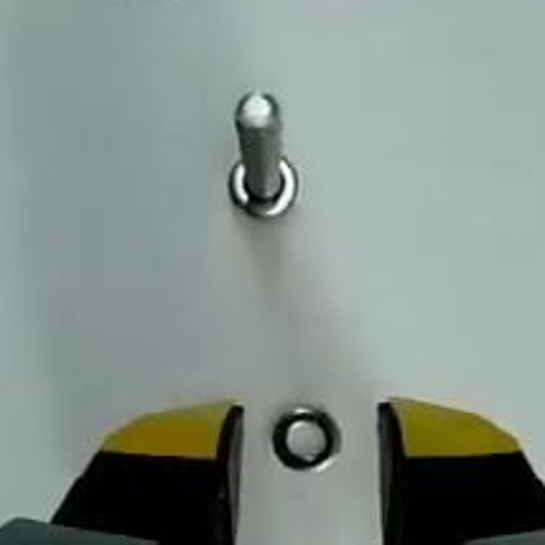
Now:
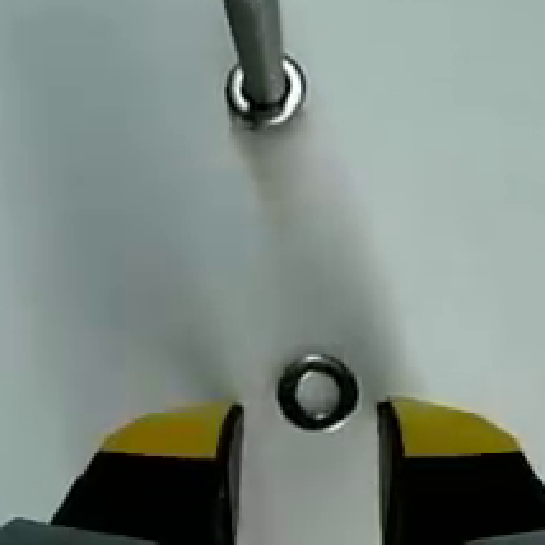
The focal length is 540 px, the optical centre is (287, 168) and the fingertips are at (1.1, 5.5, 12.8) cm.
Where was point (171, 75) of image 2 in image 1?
[174, 163]
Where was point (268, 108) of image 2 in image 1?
[265, 201]
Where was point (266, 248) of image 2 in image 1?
[260, 317]
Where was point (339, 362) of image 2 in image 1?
[326, 416]
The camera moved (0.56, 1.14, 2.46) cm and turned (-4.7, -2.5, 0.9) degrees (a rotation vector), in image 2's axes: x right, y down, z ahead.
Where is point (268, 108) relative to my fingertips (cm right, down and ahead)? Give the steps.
Same point in image 1: (265, 201)
Lens distortion: small
Corrected for the turn = (265, 201) rotated by (4.7, 2.5, -0.9) degrees = (289, 157)
Shift in y = 157 - 108 = 49 px
Pixels from centre = 157 - 168 = -11 px
Depth = (focal length × move down - pixels from centre × move ahead) / shift = (540 × 1.14 - (-11) × 2.46) / 49 = (615.6 - (-27.06)) / 49 = 642.66 / 49 = 13.1 cm
Right of the camera = (x - centre x) × depth / focal length = (268 - 287) × 13.1 / 540 = -0.5 cm
Down from the camera = (y - centre y) × depth / focal length = (108 - 168) × 13.1 / 540 = -1.5 cm
From the fingertips = (right, down, depth) - fingertips = (-0.5, -1.5, 13.1) - (1.1, 5.5, 12.8) = (-1.6, -7.0, 0.3) cm
Would the fingertips close on that exact spot? no
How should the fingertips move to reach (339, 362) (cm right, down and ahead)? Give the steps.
Same point in image 1: (326, 416)
Lens distortion: too large to triangulate
Depth ≈ 13.0 cm
Right of the camera ≈ 1.3 cm
Down from the camera ≈ 4.9 cm
From the fingertips = (right, down, depth) - fingertips = (1.3, 4.9, 13.0) - (1.1, 5.5, 12.8) = (0.2, -0.6, 0.2) cm
Would the fingertips close on that exact spot? yes
